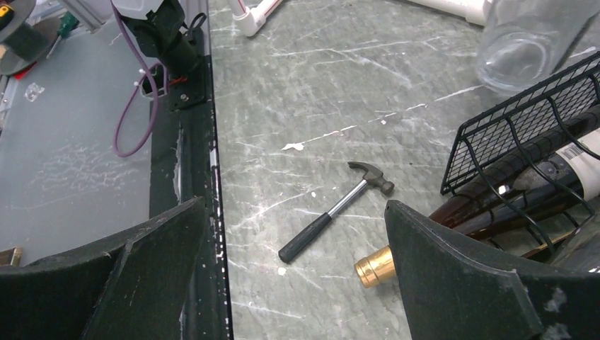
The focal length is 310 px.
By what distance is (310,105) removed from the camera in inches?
18.93

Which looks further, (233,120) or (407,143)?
(233,120)

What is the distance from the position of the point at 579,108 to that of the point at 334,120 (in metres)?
0.281

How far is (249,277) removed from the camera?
15.45 inches

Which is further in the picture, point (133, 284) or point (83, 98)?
point (83, 98)

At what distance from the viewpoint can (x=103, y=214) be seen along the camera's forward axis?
1.620 feet

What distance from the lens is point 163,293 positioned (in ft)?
0.352

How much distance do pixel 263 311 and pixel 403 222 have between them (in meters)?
0.306

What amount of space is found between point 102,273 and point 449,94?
0.452 m

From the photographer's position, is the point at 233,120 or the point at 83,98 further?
the point at 83,98

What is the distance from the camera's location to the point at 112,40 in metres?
0.706

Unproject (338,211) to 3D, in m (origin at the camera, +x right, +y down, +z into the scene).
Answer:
(0.042, 0.054, 0.389)

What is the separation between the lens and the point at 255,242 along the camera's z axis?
410 millimetres

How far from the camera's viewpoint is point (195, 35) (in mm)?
612

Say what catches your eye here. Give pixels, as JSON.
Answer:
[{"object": "black wire-mesh wine rack", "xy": [509, 134]}]

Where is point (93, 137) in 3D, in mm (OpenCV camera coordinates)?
(-406, -59, 581)

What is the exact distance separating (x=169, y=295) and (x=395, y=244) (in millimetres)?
92

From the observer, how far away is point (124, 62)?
649 millimetres
